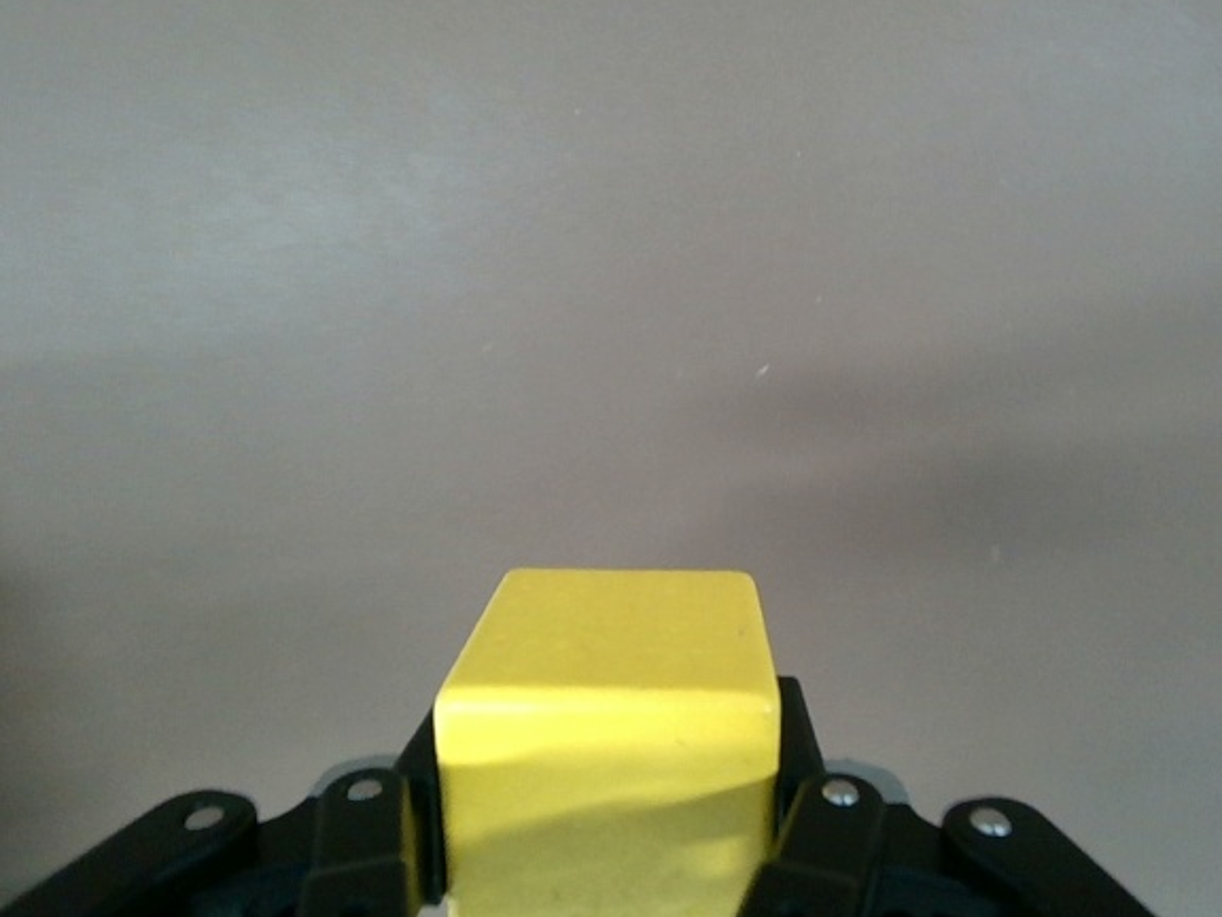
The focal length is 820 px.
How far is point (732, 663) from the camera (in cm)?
12.9
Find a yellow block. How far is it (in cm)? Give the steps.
Location: (605, 712)
Edge pixels: (438, 750), (777, 750)
Apparent size = 777 - 438 = 339 px
Actual size ≈ 5.0 cm
Distance = focal length × actual size / apparent size = 820 × 5.0 / 339 = 12.1 cm
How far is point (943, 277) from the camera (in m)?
0.388
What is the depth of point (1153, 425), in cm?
40.3
